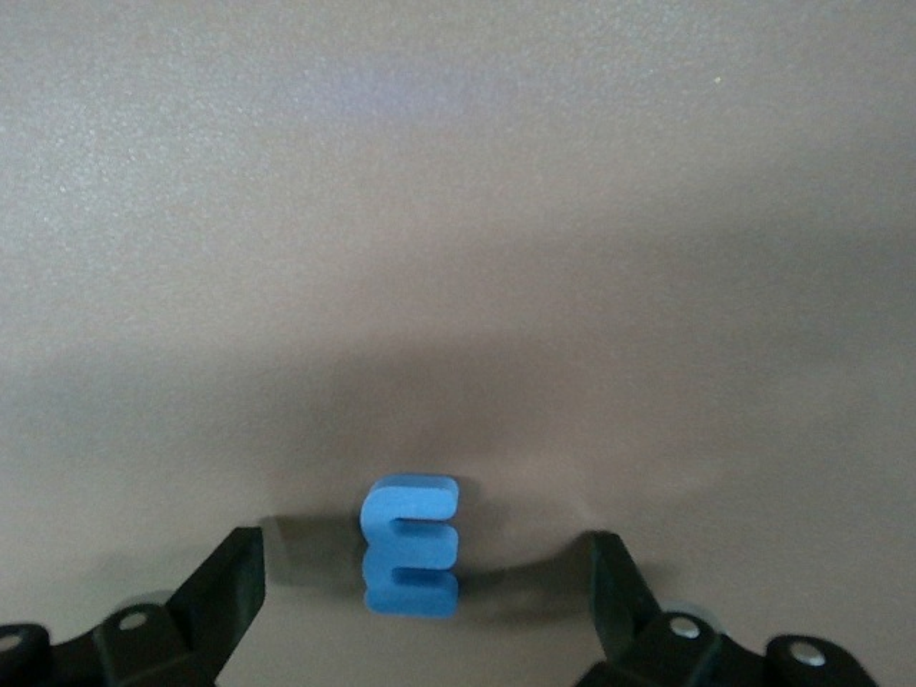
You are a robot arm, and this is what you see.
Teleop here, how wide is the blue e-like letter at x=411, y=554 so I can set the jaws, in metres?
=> 0.022 metres
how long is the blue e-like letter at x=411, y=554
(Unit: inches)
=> 1.4 inches
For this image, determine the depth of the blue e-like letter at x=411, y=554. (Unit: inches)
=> 5.4 inches
